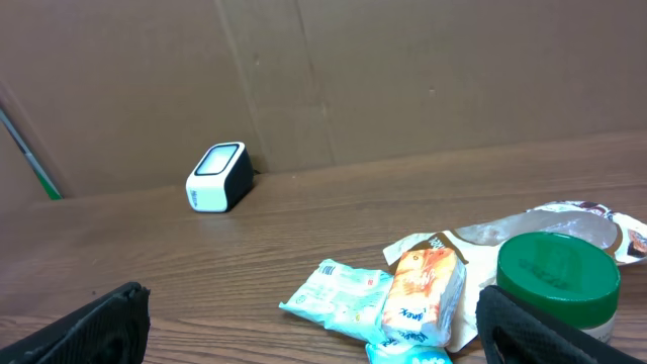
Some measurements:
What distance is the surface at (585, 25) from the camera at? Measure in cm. approximately 45.8 cm
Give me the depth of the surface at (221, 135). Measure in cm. approximately 69.5 cm
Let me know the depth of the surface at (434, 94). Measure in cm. approximately 54.9 cm
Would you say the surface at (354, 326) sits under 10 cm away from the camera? no
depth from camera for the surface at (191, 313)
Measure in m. approximately 0.370 m
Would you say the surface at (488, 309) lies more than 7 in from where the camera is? no
